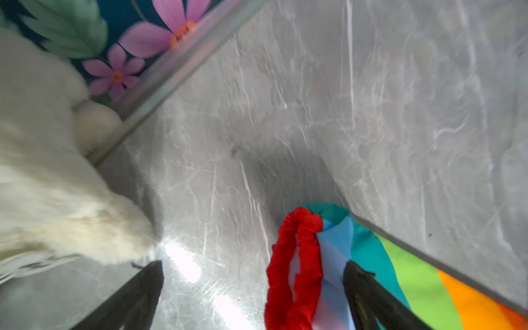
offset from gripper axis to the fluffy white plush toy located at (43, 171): left: 0.116 m / up: 0.040 m
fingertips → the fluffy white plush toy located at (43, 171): 0.126 m
